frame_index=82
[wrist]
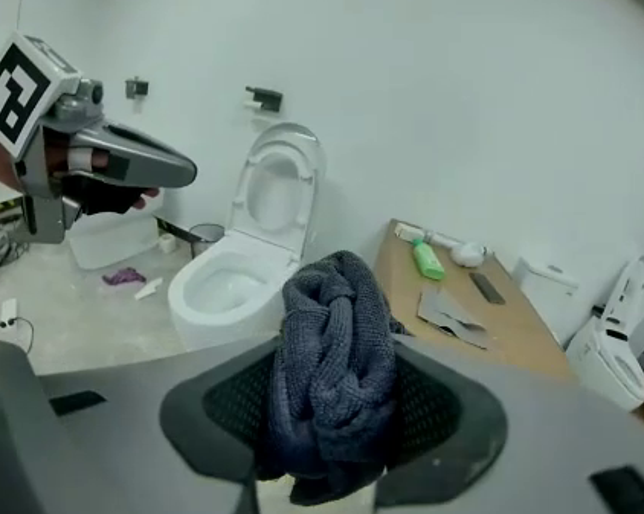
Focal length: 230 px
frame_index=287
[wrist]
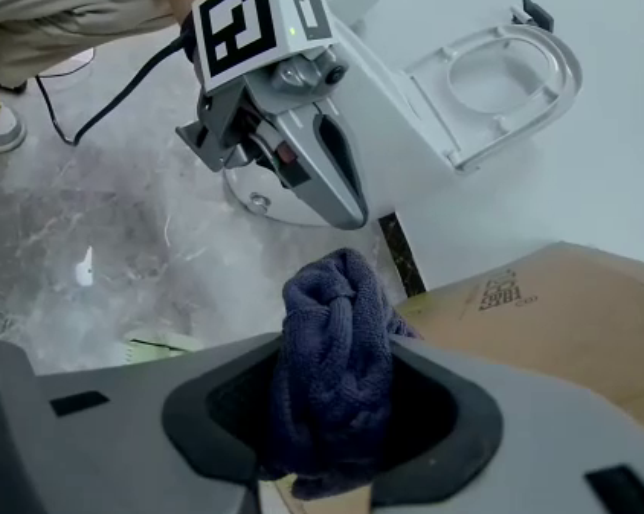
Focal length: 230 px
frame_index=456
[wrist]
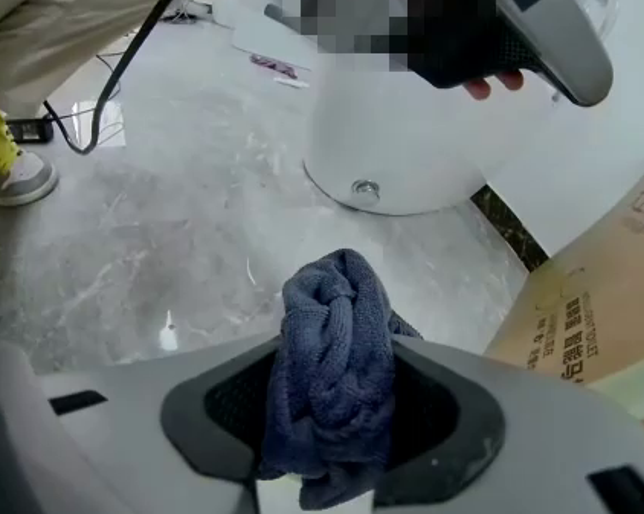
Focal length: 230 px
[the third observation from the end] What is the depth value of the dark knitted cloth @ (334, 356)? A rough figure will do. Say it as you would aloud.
Four inches.
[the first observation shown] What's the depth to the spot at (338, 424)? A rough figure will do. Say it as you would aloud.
Three inches.
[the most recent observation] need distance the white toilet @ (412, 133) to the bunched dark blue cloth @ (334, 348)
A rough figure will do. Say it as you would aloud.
Thirteen inches.
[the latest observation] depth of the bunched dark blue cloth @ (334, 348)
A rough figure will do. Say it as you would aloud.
Four inches.
